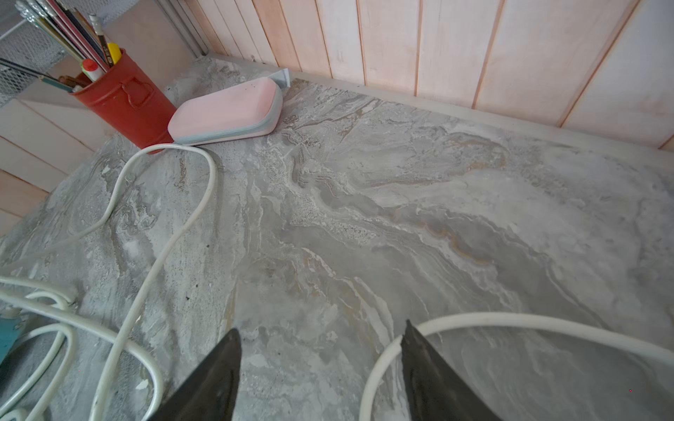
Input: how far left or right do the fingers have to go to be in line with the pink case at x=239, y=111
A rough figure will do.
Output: left: 11 cm
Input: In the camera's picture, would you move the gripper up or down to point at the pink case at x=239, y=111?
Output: up
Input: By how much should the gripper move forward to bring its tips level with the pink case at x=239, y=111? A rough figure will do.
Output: about 26 cm
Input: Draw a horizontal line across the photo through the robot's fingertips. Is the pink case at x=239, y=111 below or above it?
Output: above
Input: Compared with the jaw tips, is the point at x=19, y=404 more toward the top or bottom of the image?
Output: bottom
